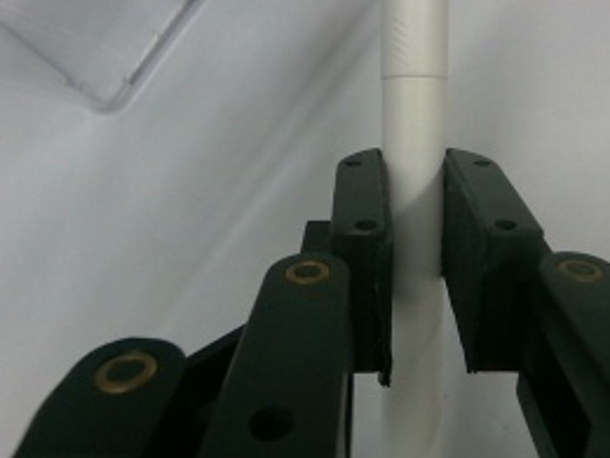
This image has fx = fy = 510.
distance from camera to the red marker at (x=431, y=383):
Not in this picture
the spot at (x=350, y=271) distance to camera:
8 cm
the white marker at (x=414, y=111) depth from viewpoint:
9 cm
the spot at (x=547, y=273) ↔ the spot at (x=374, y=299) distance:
3 cm
